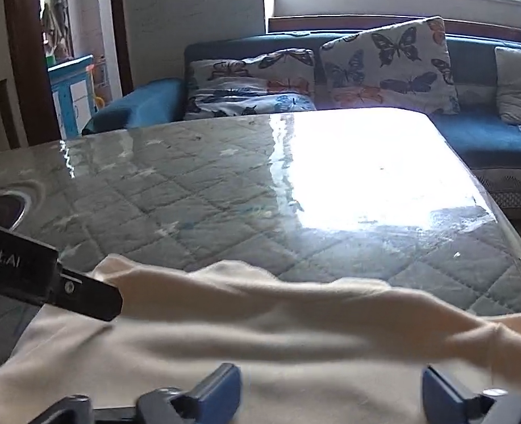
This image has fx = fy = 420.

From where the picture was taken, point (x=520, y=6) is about 7.4 ft away.
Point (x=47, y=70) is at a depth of 8.3 ft.
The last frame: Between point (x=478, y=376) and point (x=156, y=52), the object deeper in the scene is point (x=156, y=52).
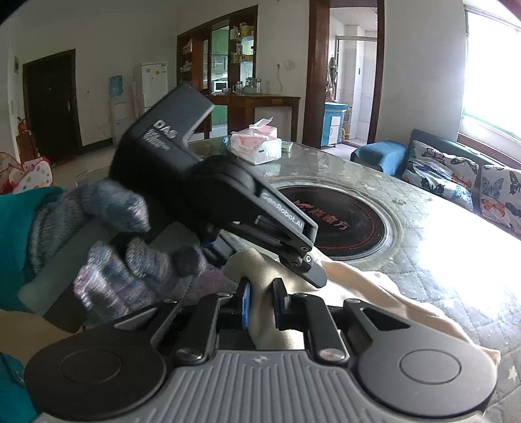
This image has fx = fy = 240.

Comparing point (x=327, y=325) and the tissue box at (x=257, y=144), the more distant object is the tissue box at (x=257, y=144).
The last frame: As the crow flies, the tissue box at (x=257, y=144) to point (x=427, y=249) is 1.5 ft.
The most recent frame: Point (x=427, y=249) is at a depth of 1.0 ft.
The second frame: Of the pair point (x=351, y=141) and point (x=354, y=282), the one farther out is point (x=351, y=141).
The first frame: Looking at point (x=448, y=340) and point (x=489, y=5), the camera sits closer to point (x=448, y=340).
